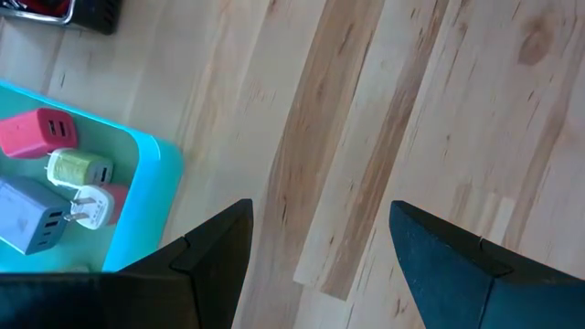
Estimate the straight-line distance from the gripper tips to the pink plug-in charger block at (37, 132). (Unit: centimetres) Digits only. 25.1
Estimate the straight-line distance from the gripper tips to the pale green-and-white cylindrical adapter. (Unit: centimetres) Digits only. 21.7
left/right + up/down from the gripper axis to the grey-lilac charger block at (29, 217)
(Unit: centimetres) left: 22.6 / down: 6.4
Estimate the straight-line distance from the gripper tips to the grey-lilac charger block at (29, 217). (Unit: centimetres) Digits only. 26.0
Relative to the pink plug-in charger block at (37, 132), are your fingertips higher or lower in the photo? lower
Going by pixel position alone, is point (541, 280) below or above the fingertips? below
